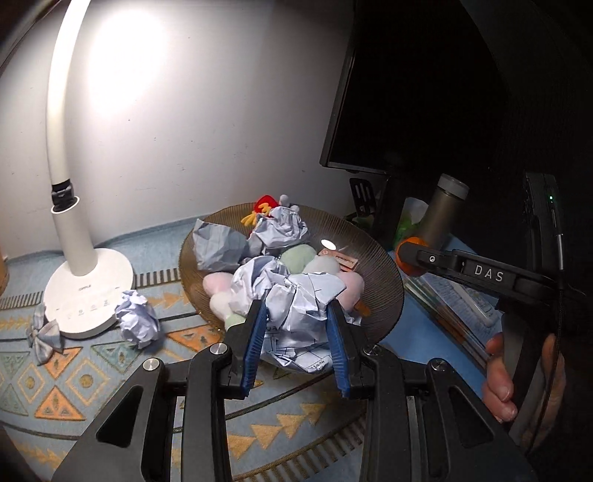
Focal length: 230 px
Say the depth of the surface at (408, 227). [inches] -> 18.3
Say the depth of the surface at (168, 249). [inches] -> 12.8
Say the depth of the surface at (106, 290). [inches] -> 8.3
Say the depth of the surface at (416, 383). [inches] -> 2.4
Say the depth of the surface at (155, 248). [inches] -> 12.5
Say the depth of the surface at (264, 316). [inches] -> 4.4
